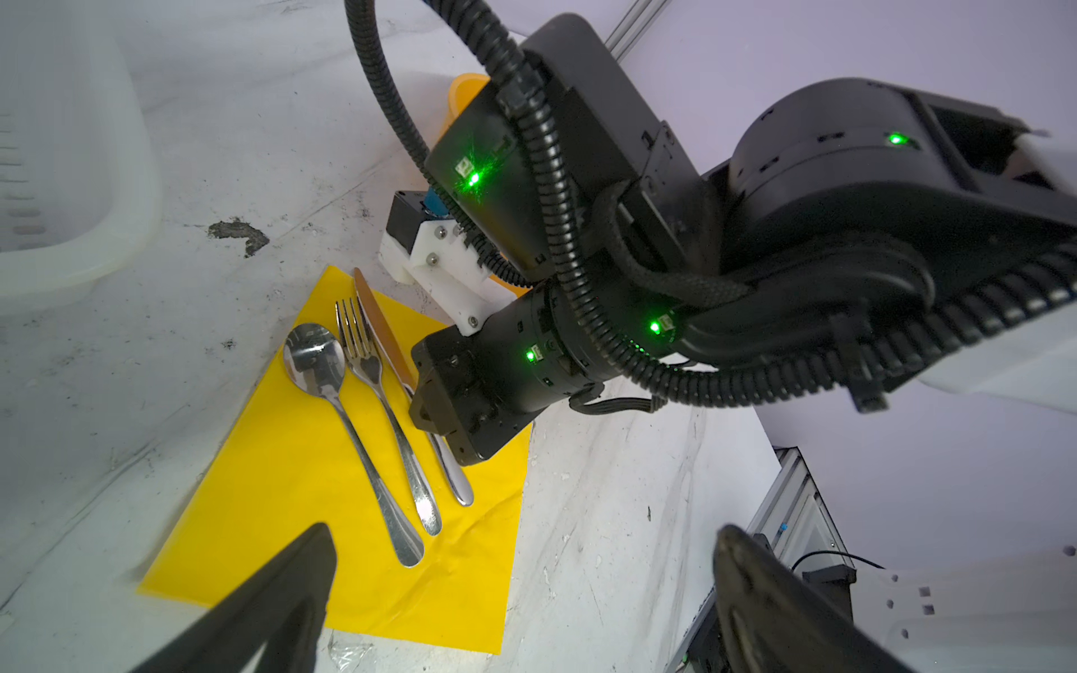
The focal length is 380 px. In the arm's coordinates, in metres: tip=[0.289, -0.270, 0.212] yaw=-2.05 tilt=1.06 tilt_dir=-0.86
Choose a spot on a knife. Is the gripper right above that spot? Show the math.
Knife: pixel (379, 326)
Going straight down, the gripper lands at: (352, 548)
Gap right in the picture ≈ -0.008 m (measured in the arm's xy plane; from this camera angle, the point appears right of the landing spot)
Gap up in the picture ≈ 0.140 m
Picture right, in the arm's axes = (cos(yaw), sin(yaw)) = (cos(-2.05), sin(-2.05)) = (-0.461, -0.887)
Picture up, in the arm's axes = (-sin(yaw), cos(yaw)) = (0.887, -0.461)
Move = gap right × picture right + gap up × picture up = -0.008 × (-0.461, -0.887) + 0.140 × (0.887, -0.461) = (0.128, -0.057) m
New position = tip + move = (0.289, -0.270) + (0.128, -0.057) = (0.417, -0.327) m
Length of the move = √(0.128² + (-0.057)²) = 0.140 m
Lined up (within 0.02 m)? 0.140 ≥ 0.02, so no
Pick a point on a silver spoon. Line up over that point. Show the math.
Silver spoon: pixel (316, 365)
Going straight down, the gripper lands at: (352, 548)
Gap right in the picture ≈ -0.044 m
Gap up in the picture ≈ 0.099 m
Picture right, in the arm's axes = (cos(yaw), sin(yaw)) = (cos(-2.05), sin(-2.05)) = (-0.461, -0.887)
Picture up, in the arm's axes = (-sin(yaw), cos(yaw)) = (0.887, -0.461)
Move = gap right × picture right + gap up × picture up = -0.044 × (-0.461, -0.887) + 0.099 × (0.887, -0.461) = (0.108, -0.007) m
New position = tip + move = (0.289, -0.270) + (0.108, -0.007) = (0.397, -0.277) m
Length of the move = √(0.108² + (-0.007)²) = 0.108 m
Lined up before the move (within 0.02 m)? 0.108 ≥ 0.02, so no
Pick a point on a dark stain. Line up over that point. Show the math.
Dark stain: pixel (226, 230)
Going straight down, the gripper lands at: (352, 548)
Gap right in the picture ≈ -0.115 m
Gap up in the picture ≈ 0.177 m
Picture right, in the arm's axes = (cos(yaw), sin(yaw)) = (cos(-2.05), sin(-2.05)) = (-0.461, -0.887)
Picture up, in the arm's axes = (-sin(yaw), cos(yaw)) = (0.887, -0.461)
Move = gap right × picture right + gap up × picture up = -0.115 × (-0.461, -0.887) + 0.177 × (0.887, -0.461) = (0.210, 0.020) m
New position = tip + move = (0.289, -0.270) + (0.210, 0.020) = (0.499, -0.250) m
Length of the move = √(0.210² + 0.020²) = 0.211 m
Lined up before the move (within 0.02 m)? 0.211 ≥ 0.02, so no
